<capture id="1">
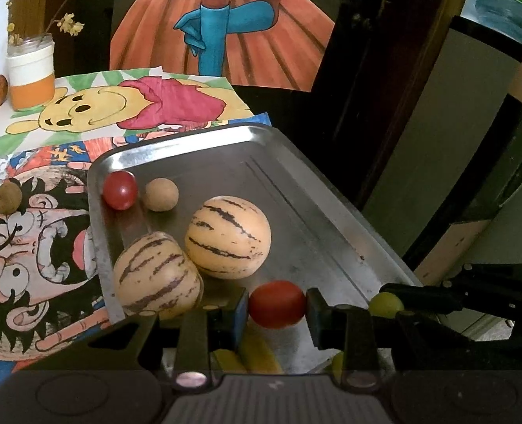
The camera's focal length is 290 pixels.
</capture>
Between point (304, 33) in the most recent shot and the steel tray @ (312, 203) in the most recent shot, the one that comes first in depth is the steel tray @ (312, 203) in the most recent shot.
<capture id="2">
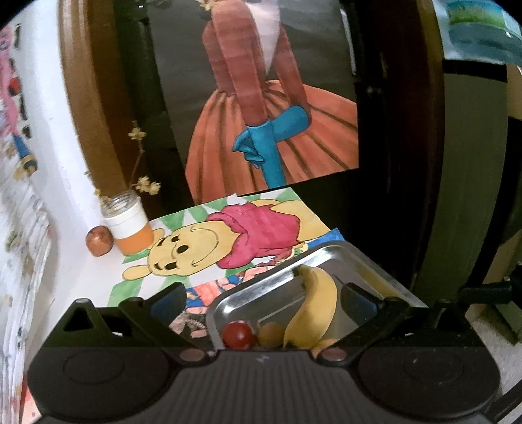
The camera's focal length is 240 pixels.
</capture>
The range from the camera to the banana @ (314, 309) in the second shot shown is 0.199 m.
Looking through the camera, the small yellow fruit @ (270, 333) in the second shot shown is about 0.222 m away.
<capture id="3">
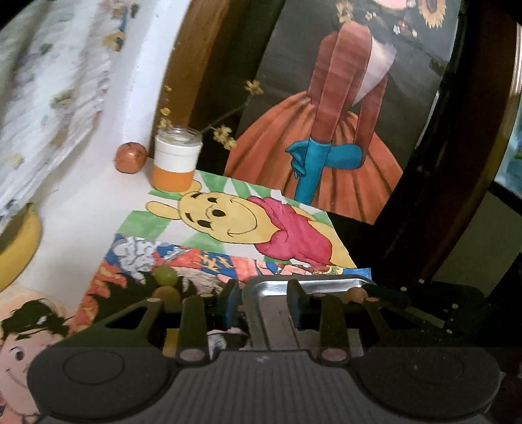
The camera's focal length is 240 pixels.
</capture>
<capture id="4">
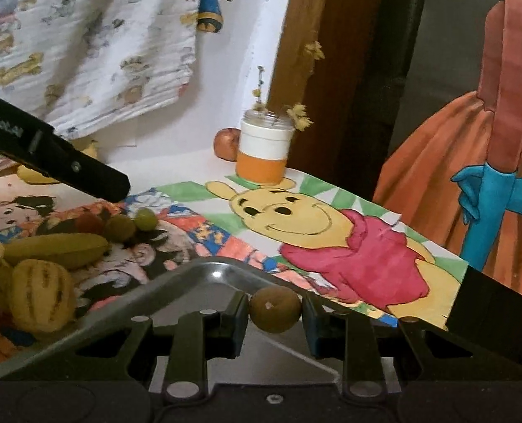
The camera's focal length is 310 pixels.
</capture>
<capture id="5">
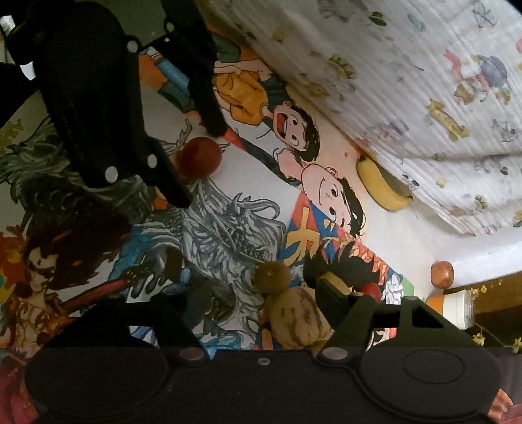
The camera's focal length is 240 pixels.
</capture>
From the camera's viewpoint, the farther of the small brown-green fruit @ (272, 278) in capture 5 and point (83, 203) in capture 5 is the small brown-green fruit @ (272, 278) in capture 5.
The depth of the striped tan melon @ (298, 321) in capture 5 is 0.158 m.
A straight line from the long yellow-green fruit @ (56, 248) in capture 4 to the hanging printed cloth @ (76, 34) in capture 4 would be 0.293 m long.
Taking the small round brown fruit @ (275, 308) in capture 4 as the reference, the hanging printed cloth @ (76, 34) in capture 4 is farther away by 0.178 m.
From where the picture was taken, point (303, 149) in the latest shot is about 0.276 m away.
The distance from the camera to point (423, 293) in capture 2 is 0.785 m.
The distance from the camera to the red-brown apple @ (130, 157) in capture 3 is 0.390 m.
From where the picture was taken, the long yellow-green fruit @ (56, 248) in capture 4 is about 0.214 m away.
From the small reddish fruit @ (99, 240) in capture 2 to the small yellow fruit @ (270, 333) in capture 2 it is 0.408 m.
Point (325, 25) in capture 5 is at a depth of 0.182 m.
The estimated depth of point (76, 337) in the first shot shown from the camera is 0.137 m.
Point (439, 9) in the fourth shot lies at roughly 0.474 m from the camera.
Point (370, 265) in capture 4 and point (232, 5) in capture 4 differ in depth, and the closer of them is point (370, 265) in capture 4.
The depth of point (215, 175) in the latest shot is 0.192 m.
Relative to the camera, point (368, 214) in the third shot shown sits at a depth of 0.852 m.
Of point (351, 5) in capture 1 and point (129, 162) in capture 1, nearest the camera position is point (129, 162) in capture 1.
